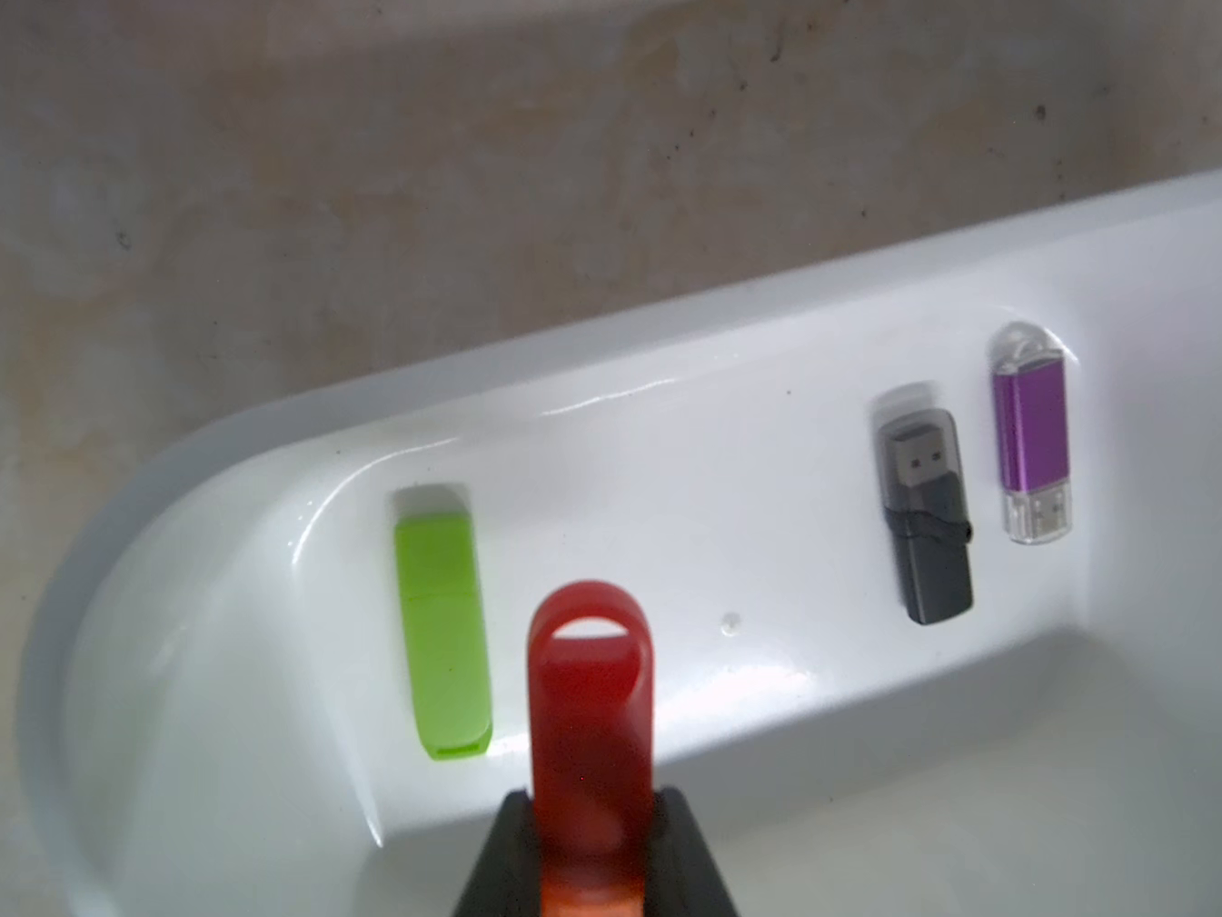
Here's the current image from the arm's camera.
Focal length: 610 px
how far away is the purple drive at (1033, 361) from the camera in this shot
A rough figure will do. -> 6 inches
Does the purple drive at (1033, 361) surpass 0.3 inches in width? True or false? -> True
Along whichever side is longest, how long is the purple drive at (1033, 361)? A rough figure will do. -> 2 inches
